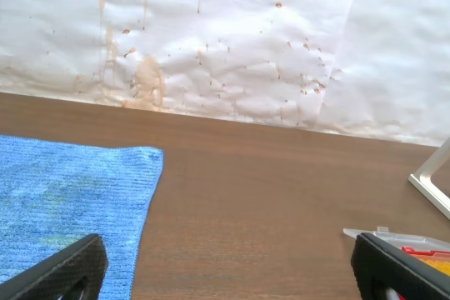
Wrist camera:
1. Is the tip box @ [439, 255] on the left or right of the gripper as seen in the photo?
right
2. To aim straight at the tip box @ [439, 255], how far up or down in the gripper's frame should the gripper travel?
down 7.4 inches
3. Estimate the distance between the fingertips and the cloth @ [45, 200].
12.2 inches
